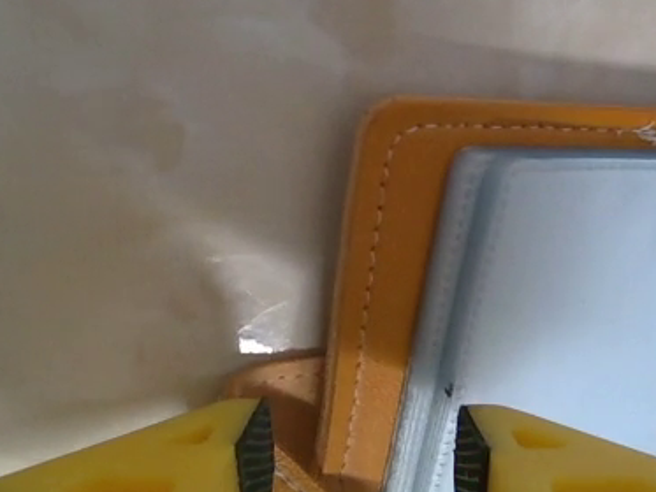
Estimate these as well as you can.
### I'd like the distance from the camera to the spot at (x=326, y=285). Use cm. Answer in JSON.
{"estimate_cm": 10.0}

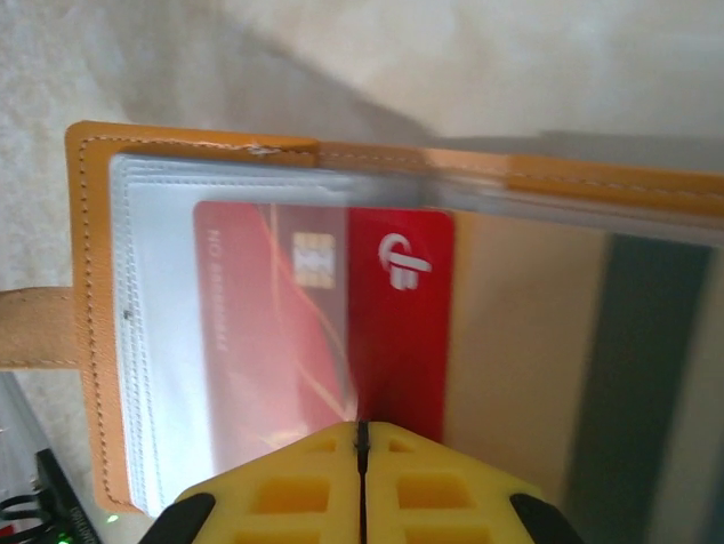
### I'd like the distance from the camera to the spot at (x=693, y=258). Use cm. Answer in JSON.
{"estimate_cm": 6.1}

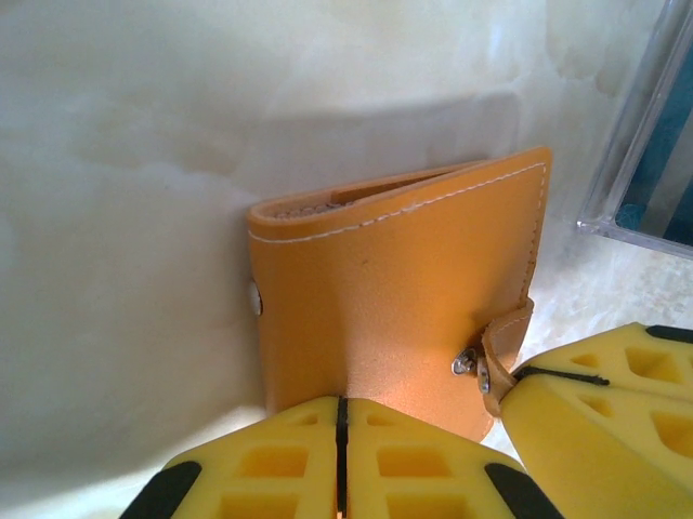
### I'd like the distance from the camera to the spot at (x=183, y=85). Use cm. Answer in JSON.
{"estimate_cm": 6.0}

